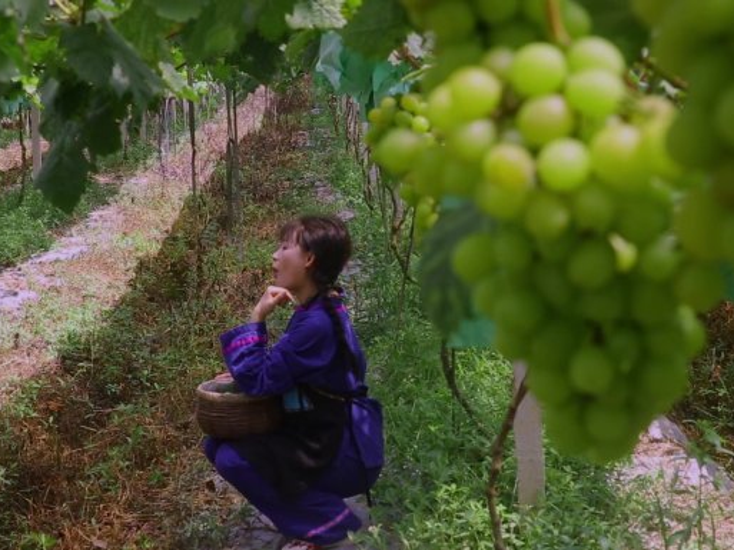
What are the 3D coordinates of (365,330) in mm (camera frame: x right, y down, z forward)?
(-9, 335, 5174)

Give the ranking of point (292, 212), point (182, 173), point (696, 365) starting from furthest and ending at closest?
point (182, 173) → point (292, 212) → point (696, 365)

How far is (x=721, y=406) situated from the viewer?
449 centimetres

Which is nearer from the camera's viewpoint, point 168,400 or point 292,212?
point 168,400

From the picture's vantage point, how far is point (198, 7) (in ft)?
3.49

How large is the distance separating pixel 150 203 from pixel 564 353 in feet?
32.0

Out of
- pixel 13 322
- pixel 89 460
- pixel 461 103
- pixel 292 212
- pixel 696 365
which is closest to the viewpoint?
pixel 461 103

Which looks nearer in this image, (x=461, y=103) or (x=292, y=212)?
(x=461, y=103)

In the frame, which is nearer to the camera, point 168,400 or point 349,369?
point 349,369

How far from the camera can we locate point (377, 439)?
3235mm

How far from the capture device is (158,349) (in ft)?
18.1

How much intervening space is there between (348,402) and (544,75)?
2.75m

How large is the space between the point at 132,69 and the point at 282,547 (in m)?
2.39

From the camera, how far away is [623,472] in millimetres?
3409

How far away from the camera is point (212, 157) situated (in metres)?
12.5

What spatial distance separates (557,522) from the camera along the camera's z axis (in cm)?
283

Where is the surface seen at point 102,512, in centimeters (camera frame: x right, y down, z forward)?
(-113, 102, 366)

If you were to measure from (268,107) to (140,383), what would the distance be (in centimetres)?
1040

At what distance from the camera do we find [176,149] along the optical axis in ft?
47.5

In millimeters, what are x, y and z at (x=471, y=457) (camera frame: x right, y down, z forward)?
(419, 735, 3478)

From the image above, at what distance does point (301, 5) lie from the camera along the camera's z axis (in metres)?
1.43

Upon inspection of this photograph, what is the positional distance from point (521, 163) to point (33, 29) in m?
1.08

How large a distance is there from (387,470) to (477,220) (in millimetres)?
3139
